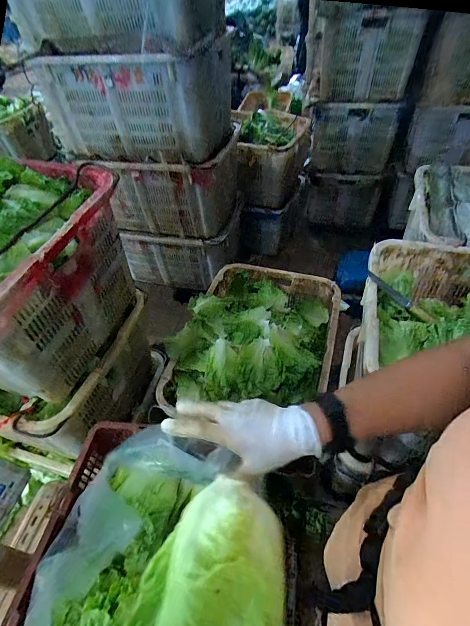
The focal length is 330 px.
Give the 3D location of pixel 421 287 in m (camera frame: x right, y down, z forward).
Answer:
(0.498, -0.069, 0.894)

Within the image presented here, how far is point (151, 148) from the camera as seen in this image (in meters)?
1.20

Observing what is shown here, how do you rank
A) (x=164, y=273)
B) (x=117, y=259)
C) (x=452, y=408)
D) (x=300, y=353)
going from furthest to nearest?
(x=164, y=273), (x=300, y=353), (x=117, y=259), (x=452, y=408)

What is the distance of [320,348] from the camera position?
1.15 metres

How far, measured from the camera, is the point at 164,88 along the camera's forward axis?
1035 millimetres

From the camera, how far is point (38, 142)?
2216mm

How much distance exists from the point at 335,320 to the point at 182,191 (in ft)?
2.53

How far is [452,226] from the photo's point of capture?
93.4cm

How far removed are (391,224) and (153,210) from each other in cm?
183.0

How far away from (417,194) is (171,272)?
1.06 metres

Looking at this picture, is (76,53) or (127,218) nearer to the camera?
(76,53)

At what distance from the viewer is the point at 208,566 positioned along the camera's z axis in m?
0.26

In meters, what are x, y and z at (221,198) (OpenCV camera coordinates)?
(-0.057, -0.483, 1.407)

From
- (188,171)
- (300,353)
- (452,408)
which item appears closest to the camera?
(452,408)

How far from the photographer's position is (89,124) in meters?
1.18

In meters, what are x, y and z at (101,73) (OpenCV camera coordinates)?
(-0.418, -0.749, 1.046)

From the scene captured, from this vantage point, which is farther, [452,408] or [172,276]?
[172,276]

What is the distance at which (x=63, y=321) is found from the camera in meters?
0.70

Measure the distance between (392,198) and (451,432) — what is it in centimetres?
228.3

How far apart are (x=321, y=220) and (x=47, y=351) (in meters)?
1.97

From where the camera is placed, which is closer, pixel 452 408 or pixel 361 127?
pixel 452 408

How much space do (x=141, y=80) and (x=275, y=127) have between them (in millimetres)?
914

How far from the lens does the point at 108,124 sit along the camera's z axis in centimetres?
116.5
